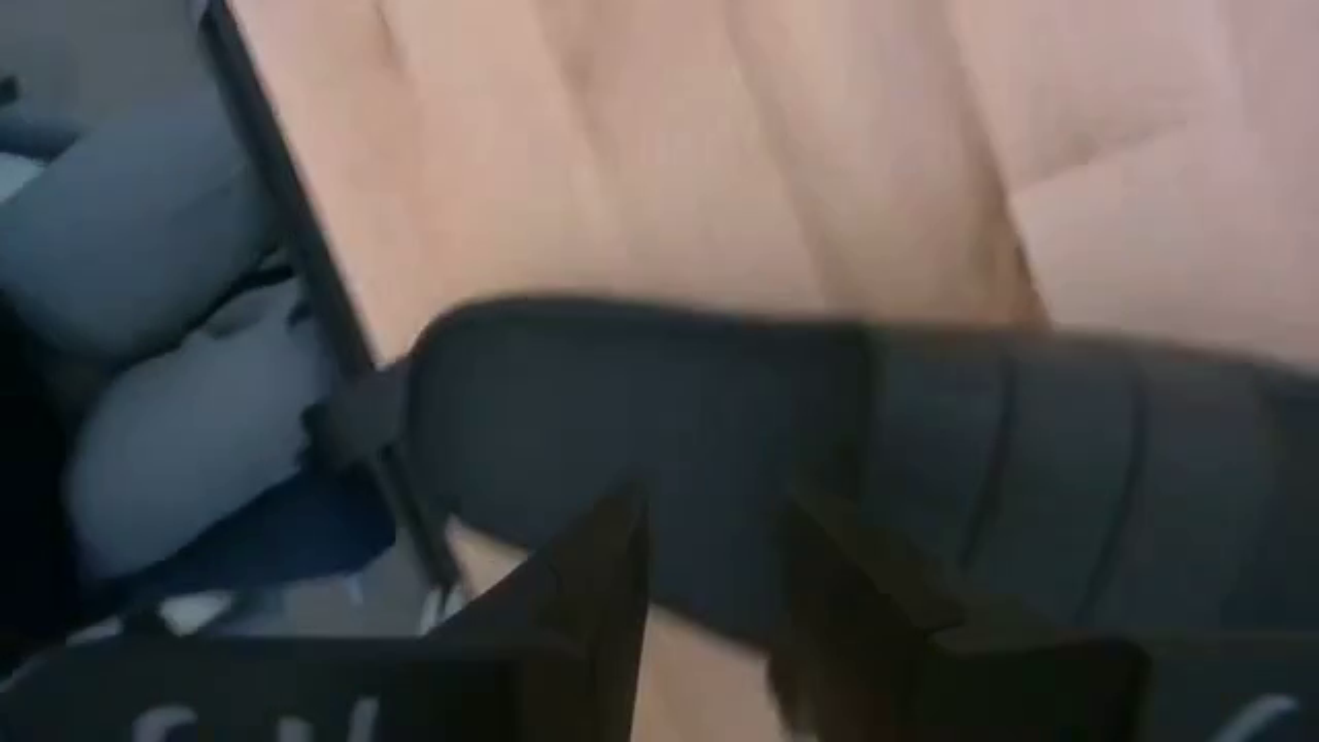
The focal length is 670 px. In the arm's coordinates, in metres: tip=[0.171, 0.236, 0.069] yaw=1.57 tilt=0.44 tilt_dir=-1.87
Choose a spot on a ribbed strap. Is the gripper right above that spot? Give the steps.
Ribbed strap: at (1113, 475)
Going straight down, the gripper lands at: (793, 412)
Error right in the image ≈ 0.063 m
Error up in the image ≈ -0.005 m
Image right, in the arm's axes = (cos(yaw), sin(yaw)) = (cos(1.57), sin(1.57)) = (0.001, 1.000)
Image up, in the arm's axes = (-sin(yaw), cos(yaw)) = (-1.000, 0.001)
Move = error right × image right + error up × image up = 0.063 × (0.001, 1.000) + (-0.005) × (-1.000, 0.001) = (0.005, 0.063) m
Goal = tip + move = (0.171, 0.236) + (0.005, 0.063) = (0.176, 0.299) m
Length of the move = √(0.005² + 0.063²) = 0.063 m
Lined up (within 0.02 m)? 0.063 ≥ 0.02, so no
